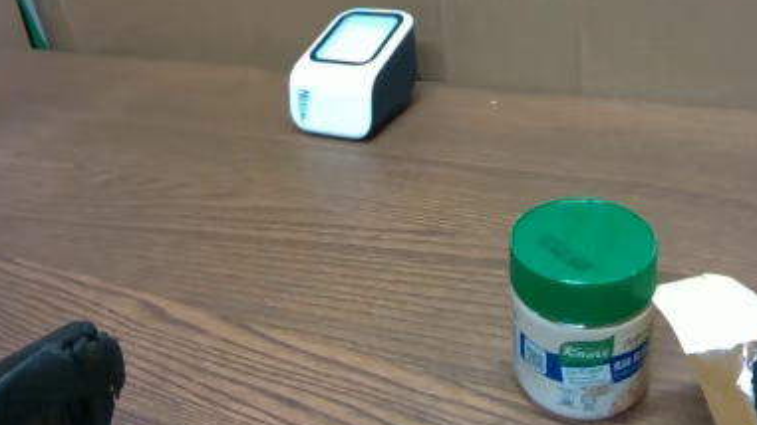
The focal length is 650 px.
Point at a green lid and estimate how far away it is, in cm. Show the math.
Location: (585, 247)
Edge pixels: (511, 263), (654, 263)
Size in pixels = 654 - 511 = 143 px
Actual size ~ 6.0 cm
Depth = focal length * actual size / size in pixels = 650 * 6.0 / 143 = 27.3 cm
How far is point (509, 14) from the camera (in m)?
0.637
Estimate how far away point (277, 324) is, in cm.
37.2
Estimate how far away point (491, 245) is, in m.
0.426
